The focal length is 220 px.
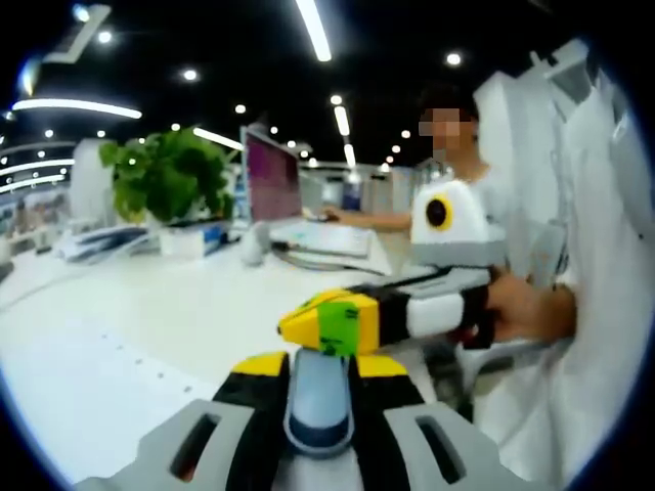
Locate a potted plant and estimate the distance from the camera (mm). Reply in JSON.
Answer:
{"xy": [168, 180], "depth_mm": 295}

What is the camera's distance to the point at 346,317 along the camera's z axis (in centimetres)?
9.2

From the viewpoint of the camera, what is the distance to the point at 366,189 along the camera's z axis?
5.371 metres

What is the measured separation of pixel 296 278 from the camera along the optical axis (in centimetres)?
28.7

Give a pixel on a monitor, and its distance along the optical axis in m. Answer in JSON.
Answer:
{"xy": [269, 182], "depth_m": 0.527}

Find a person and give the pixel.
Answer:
[455, 164]

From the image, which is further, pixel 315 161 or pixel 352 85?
pixel 315 161

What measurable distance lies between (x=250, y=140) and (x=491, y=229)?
0.486 m

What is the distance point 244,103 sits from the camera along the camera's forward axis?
3296 millimetres

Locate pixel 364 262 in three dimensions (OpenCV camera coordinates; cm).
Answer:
(6.4, 1.7, 37.7)

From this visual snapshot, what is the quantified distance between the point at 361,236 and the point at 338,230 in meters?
0.094

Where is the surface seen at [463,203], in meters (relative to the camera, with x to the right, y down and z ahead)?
(0.089, -0.033, 0.122)

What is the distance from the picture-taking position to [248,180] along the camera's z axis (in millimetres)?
428

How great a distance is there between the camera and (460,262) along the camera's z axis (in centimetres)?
13.0

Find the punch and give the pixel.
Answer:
(319, 404)

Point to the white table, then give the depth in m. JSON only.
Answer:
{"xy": [184, 306], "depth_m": 0.181}

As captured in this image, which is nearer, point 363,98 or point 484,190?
point 484,190

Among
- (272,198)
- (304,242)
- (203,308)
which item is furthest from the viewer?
(272,198)

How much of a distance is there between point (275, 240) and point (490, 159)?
2713 mm

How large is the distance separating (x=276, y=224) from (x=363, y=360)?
1.674 ft

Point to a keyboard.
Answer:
(322, 238)

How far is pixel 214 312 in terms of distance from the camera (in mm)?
181

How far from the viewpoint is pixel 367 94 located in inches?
118.74
